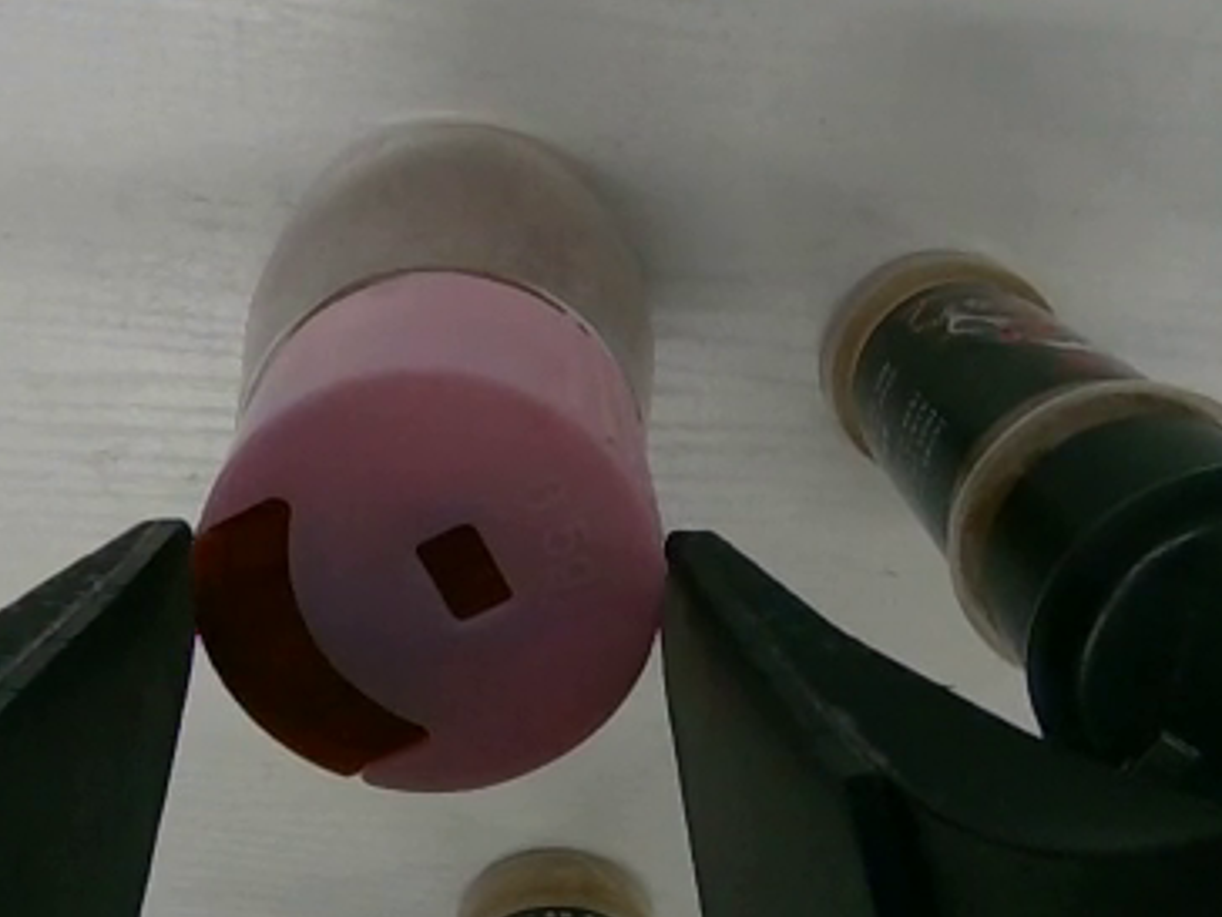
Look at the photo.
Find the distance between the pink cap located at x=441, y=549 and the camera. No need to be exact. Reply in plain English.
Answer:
Somewhere near 5 inches.
